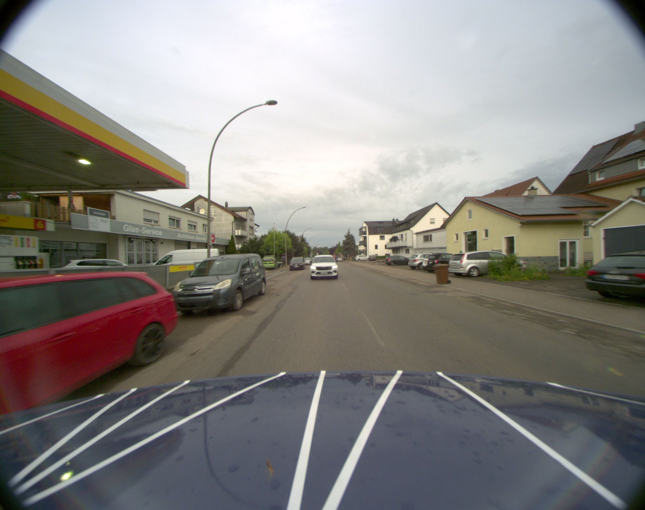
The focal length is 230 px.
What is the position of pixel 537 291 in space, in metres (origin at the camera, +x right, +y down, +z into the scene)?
(8.10, 1.30, 8.59)

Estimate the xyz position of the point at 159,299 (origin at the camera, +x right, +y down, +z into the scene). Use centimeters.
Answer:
(-286, 74, 395)

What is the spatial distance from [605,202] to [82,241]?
39605 mm

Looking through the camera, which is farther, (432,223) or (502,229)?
(432,223)

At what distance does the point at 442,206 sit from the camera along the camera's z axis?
48435 millimetres

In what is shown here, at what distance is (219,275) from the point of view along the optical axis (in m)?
8.36

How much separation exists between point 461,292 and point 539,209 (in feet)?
39.9

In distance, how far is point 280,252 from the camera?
42.1 meters

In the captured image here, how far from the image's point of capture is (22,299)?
7.34 feet

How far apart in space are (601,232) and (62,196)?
32243mm

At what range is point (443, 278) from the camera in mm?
12197

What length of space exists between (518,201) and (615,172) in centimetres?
906

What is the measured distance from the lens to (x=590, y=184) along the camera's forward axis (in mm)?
20377

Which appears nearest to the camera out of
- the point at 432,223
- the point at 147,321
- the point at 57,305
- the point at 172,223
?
the point at 57,305

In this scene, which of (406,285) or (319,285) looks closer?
(406,285)

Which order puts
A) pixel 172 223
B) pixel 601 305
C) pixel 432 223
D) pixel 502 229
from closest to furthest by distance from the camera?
1. pixel 601 305
2. pixel 502 229
3. pixel 172 223
4. pixel 432 223

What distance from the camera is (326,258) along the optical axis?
753 inches

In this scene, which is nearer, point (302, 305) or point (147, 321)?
point (147, 321)

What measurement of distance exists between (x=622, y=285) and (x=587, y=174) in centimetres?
2465

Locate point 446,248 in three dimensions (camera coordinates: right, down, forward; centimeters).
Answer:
(1353, -95, 2506)

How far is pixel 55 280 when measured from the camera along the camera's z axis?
5.60 metres

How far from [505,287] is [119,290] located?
12749mm

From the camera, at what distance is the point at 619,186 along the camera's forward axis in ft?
60.9
